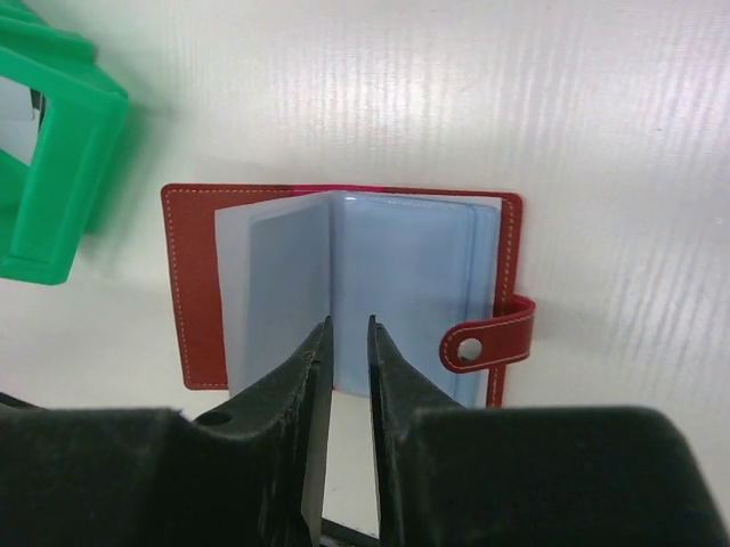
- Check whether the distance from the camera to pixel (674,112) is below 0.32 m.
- Yes.
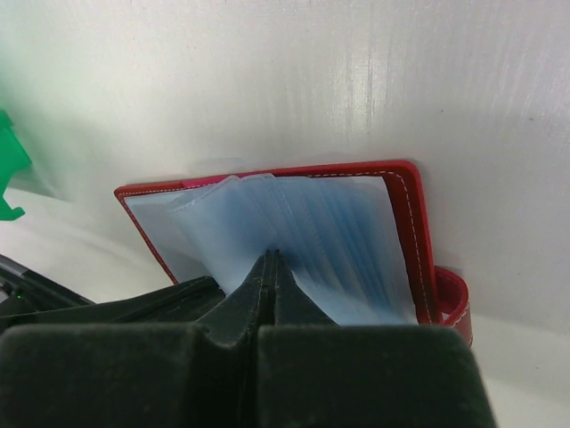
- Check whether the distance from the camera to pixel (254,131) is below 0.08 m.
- No.
